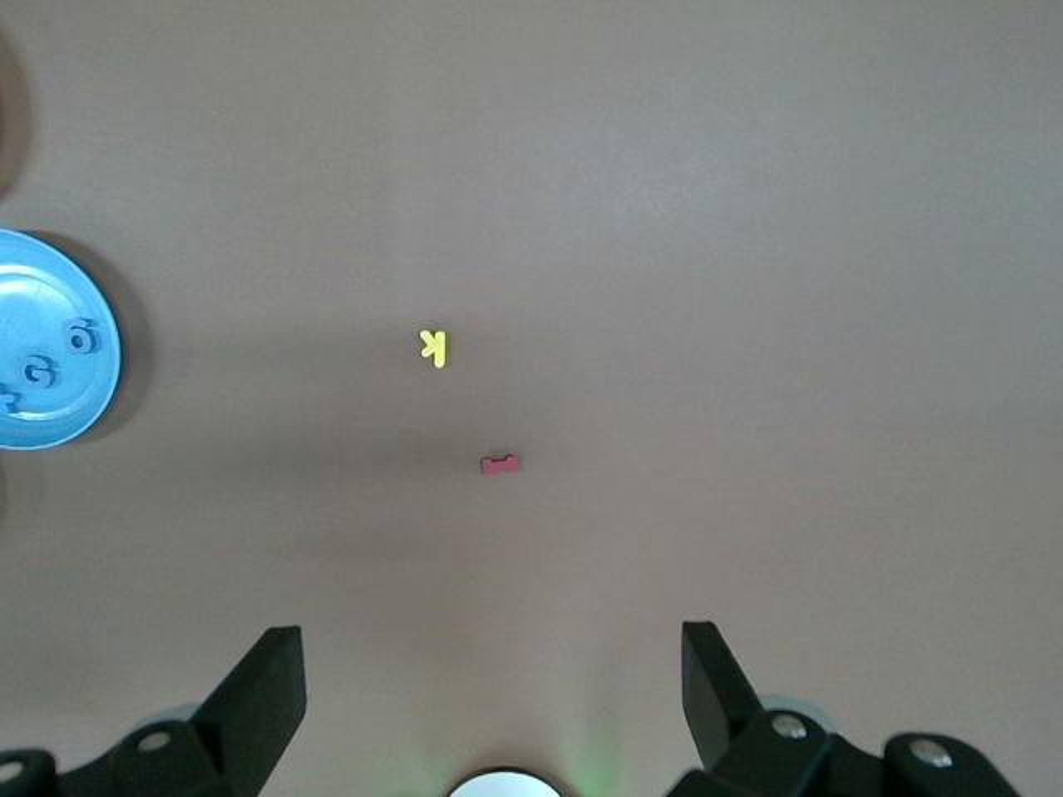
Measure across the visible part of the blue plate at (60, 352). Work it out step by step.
Physical span ≈ 17.0 cm
Edges: (60, 253), (60, 442)
Apparent span = 442 - 253 = 189 px
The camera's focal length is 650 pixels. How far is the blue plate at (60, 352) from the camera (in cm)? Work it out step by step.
Distance = focal length · physical span / apparent span = 650 · 17.0 / 189 = 58.5 cm
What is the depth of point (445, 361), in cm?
59.7
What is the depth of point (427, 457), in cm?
61.9
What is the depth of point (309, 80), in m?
0.538
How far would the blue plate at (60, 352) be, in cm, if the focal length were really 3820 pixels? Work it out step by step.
Distance = focal length · physical span / apparent span = 3820 · 17.0 / 189 = 343.6 cm
